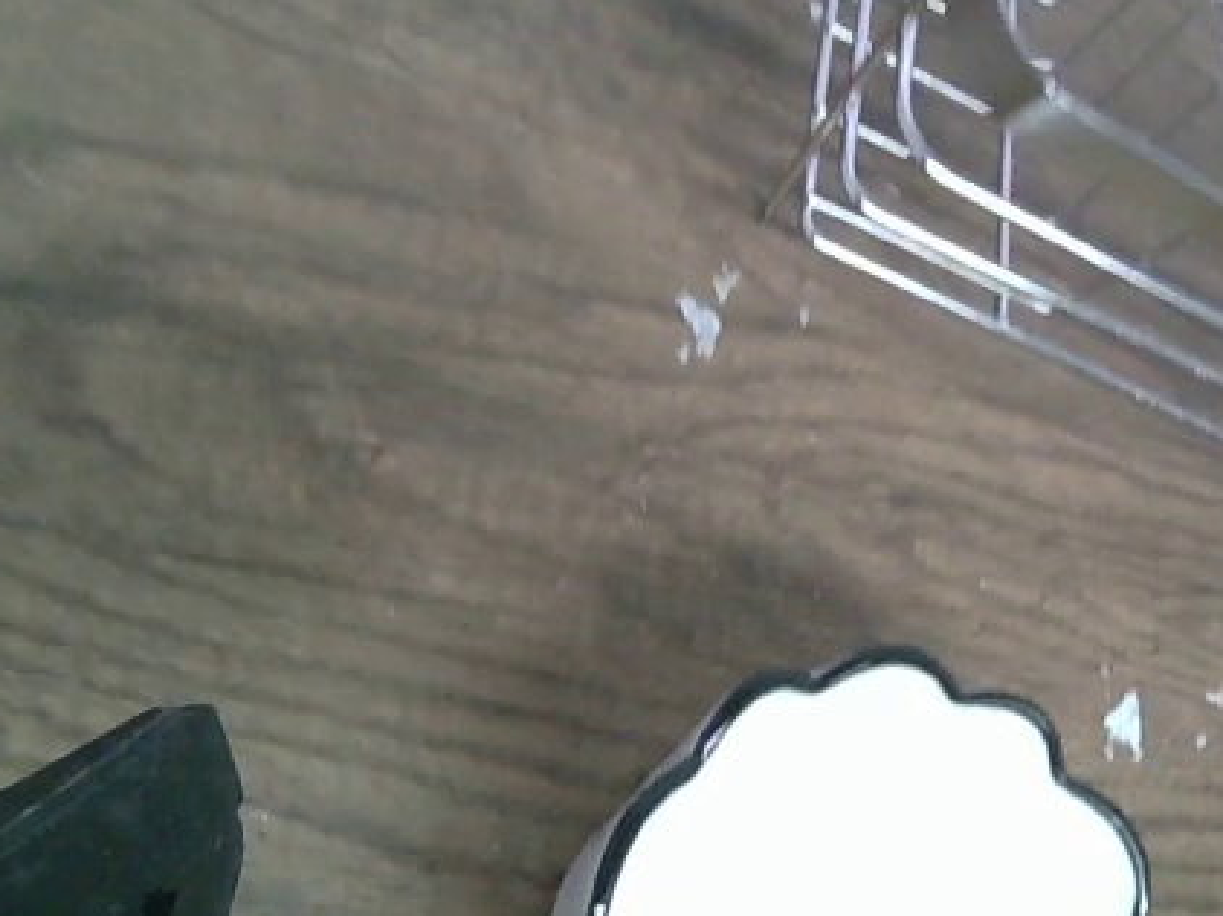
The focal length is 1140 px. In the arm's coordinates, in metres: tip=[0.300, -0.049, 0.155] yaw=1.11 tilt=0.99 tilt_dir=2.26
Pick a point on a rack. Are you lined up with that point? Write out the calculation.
Rack: pixel (1178, 111)
Going straight down, the gripper lands at: (356, 830)
Error right in the image ≈ 0.275 m
Error up in the image ≈ 0.260 m
Image right, in the arm's axes = (cos(yaw), sin(yaw)) = (cos(1.11), sin(1.11)) = (0.445, 0.896)
Image up, in the arm's axes = (-sin(yaw), cos(yaw)) = (-0.896, 0.445)
Move = error right · image right + error up · image up = 0.275 · (0.445, 0.896) + 0.260 · (-0.896, 0.445) = (-0.111, 0.362) m
Goal = tip + move = (0.300, -0.049) + (-0.111, 0.362) = (0.189, 0.313) m
Distance to move = √((-0.111)² + 0.362²) = 0.379 m
Lined up (within 0.02 m)? 0.379 ≥ 0.02, so no
